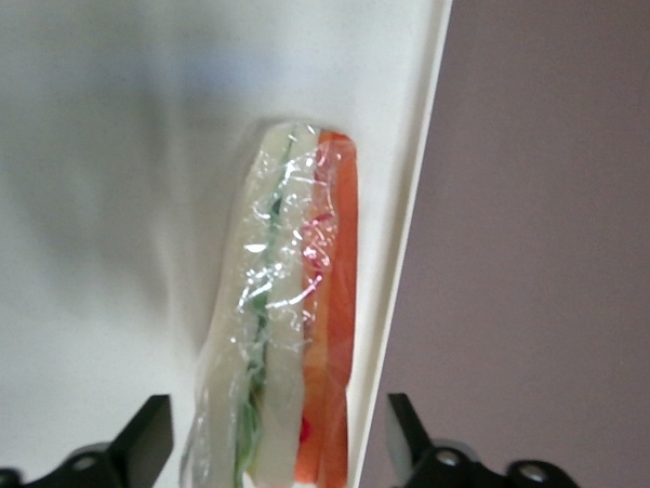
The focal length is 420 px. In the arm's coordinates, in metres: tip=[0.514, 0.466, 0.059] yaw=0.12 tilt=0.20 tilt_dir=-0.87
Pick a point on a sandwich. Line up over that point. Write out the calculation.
Sandwich: at (289, 324)
Spot straight below the gripper: (281, 390)
Gap right in the picture ≈ 0.005 m
Gap up in the picture ≈ 0.024 m
Picture right, in the arm's axes = (cos(yaw), sin(yaw)) = (cos(0.12), sin(0.12)) = (0.993, 0.120)
Picture up, in the arm's axes = (-sin(yaw), cos(yaw)) = (-0.120, 0.993)
Move = gap right × picture right + gap up × picture up = 0.005 × (0.993, 0.120) + 0.024 × (-0.120, 0.993) = (0.002, 0.024) m
Target = tip + move = (0.514, 0.466) + (0.002, 0.024) = (0.516, 0.490) m
Distance to move = √(0.002² + 0.024²) = 0.024 m
Lined up before moving (within 0.02 m)? 0.024 ≥ 0.02, so no
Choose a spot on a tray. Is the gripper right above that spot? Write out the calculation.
Tray: at (89, 216)
Spot straight below the gripper: (281, 390)
Gap right in the picture ≈ -0.083 m
Gap up in the picture ≈ 0.061 m
Picture right, in the arm's axes = (cos(yaw), sin(yaw)) = (cos(0.12), sin(0.12)) = (0.993, 0.120)
Picture up, in the arm's axes = (-sin(yaw), cos(yaw)) = (-0.120, 0.993)
Move = gap right × picture right + gap up × picture up = -0.083 × (0.993, 0.120) + 0.061 × (-0.120, 0.993) = (-0.090, 0.051) m
Target = tip + move = (0.514, 0.466) + (-0.090, 0.051) = (0.424, 0.517) m
Distance to move = √((-0.090)² + 0.051²) = 0.103 m
Lined up (within 0.02 m)? 0.103 ≥ 0.02, so no
